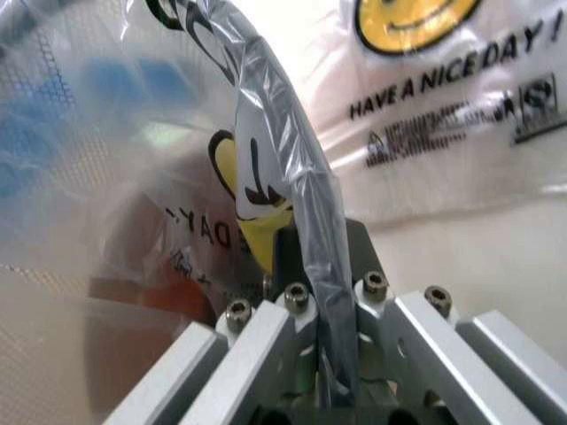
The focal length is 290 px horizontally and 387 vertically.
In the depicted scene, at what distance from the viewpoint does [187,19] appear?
113 millimetres

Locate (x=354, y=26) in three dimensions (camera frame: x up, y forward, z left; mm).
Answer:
(161, 323, -83)

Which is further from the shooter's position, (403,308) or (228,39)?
(228,39)

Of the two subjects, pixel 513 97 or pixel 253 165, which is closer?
pixel 253 165

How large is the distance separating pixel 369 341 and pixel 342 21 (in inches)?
12.32

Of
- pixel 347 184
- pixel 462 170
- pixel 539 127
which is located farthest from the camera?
pixel 347 184

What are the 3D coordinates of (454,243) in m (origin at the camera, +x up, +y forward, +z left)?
(-0.027, 0.353, -0.215)

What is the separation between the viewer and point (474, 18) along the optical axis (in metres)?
0.264

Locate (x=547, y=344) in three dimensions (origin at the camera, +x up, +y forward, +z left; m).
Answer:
(-0.113, 0.328, -0.307)

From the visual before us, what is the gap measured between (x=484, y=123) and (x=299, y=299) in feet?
0.962

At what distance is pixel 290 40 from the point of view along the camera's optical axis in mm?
389

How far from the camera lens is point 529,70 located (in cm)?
25.2

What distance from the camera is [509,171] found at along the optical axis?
288 millimetres

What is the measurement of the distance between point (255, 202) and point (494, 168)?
291 millimetres

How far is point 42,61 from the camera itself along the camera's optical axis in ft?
0.457

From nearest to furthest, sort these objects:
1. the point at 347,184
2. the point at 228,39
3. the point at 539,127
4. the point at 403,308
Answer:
the point at 403,308
the point at 228,39
the point at 539,127
the point at 347,184

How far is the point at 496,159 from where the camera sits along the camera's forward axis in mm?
291

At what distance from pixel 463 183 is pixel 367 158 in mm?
111

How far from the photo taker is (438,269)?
377mm

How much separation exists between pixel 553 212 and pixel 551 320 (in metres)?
0.101

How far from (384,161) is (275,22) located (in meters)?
0.212

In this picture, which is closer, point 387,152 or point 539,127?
point 539,127

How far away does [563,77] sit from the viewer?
0.795ft
